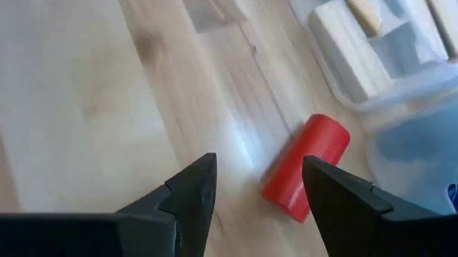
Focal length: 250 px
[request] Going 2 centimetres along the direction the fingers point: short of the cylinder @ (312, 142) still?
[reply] Yep.
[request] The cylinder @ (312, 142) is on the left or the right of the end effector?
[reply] Right.
